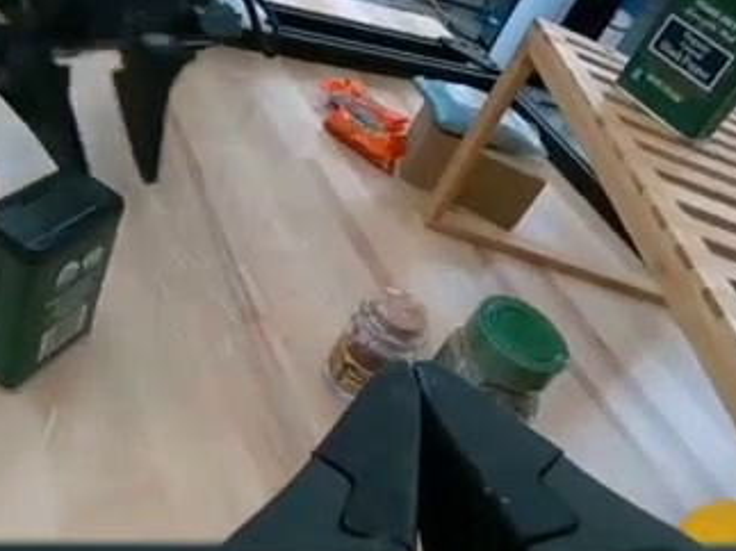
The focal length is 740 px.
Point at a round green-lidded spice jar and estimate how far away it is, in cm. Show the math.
Location: (504, 349)
Opposite edges: (466, 321), (550, 380)
Size in the image = √((550 - 466)² + (380 - 321)²) = 103 px
Actual size ≈ 4.2 cm
Distance = focal length × actual size / size in the image = 740 × 4.2 / 103 = 30.2 cm
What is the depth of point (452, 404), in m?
0.087
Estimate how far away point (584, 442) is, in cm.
45.0
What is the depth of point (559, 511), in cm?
6.3
